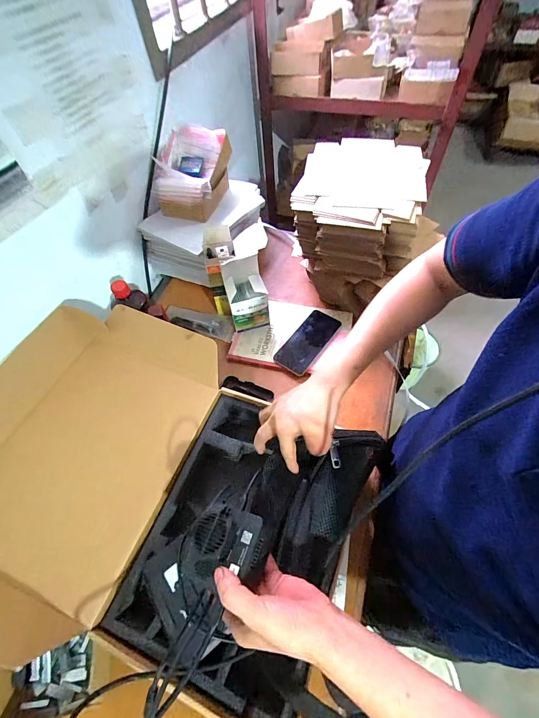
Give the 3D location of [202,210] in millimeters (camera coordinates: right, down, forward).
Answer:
(-152, -339, 723)

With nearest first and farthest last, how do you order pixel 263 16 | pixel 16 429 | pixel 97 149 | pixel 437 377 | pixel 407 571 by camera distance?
1. pixel 407 571
2. pixel 16 429
3. pixel 97 149
4. pixel 263 16
5. pixel 437 377

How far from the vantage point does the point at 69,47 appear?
47.9 centimetres

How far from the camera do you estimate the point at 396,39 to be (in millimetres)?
1111

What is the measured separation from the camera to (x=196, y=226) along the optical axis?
721mm

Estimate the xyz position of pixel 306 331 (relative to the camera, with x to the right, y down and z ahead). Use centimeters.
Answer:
(8.1, -6.0, 70.4)

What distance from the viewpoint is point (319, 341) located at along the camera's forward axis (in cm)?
69.5

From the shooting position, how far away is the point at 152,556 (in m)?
0.43

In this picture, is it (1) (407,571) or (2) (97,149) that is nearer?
(1) (407,571)

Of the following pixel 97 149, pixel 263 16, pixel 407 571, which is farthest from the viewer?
pixel 263 16

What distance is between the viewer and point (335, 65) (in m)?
0.94

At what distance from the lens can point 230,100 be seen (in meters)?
0.99

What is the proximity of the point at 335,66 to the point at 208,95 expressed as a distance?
394 mm

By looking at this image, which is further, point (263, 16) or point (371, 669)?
point (263, 16)

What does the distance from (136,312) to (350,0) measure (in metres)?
1.35

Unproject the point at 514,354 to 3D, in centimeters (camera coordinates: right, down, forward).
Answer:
(19.4, -0.4, 25.1)

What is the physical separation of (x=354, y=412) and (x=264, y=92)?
3.937ft

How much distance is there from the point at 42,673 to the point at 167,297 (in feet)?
2.18

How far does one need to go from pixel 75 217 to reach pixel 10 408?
0.36 metres

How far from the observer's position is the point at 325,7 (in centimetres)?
102.4

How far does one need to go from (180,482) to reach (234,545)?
186mm

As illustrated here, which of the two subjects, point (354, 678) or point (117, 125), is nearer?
point (354, 678)

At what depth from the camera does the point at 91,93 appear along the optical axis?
1.783ft
